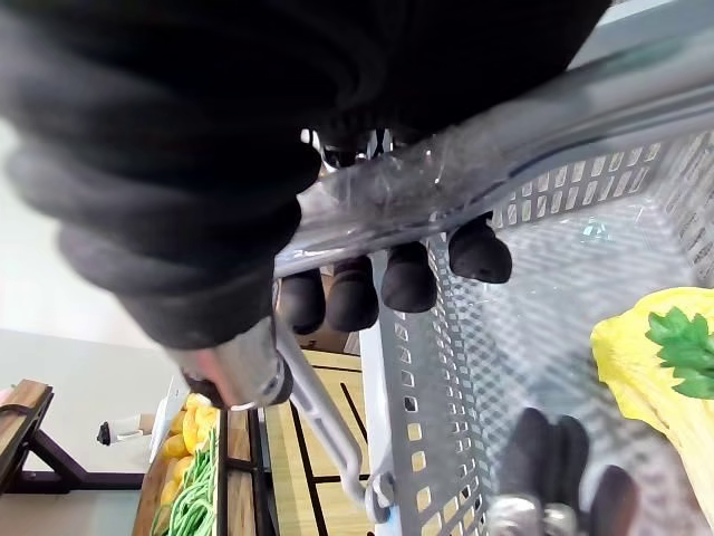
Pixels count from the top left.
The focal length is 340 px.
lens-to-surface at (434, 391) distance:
10in
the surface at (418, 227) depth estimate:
4in
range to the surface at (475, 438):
11in
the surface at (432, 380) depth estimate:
10in
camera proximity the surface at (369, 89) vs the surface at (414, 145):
the surface at (369, 89)
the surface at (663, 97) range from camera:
3in
